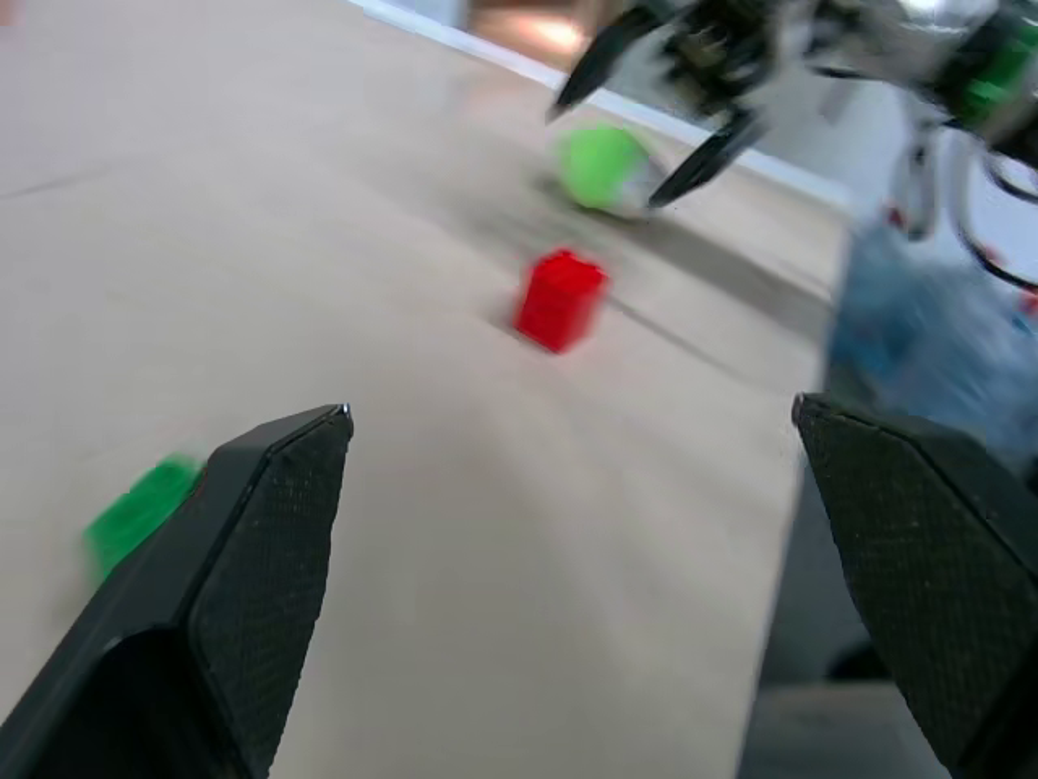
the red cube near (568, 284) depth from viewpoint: 29.8 centimetres
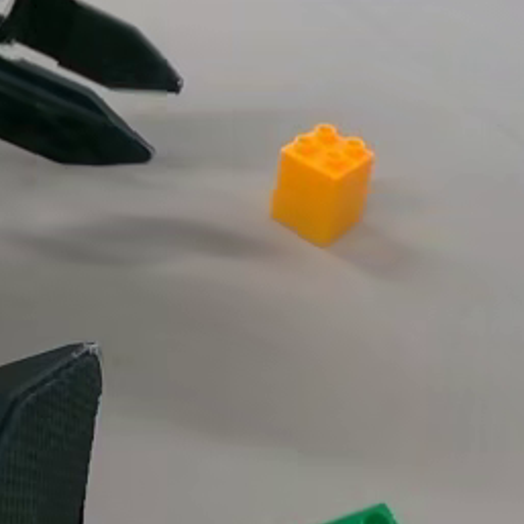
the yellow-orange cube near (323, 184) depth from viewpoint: 33.7 centimetres
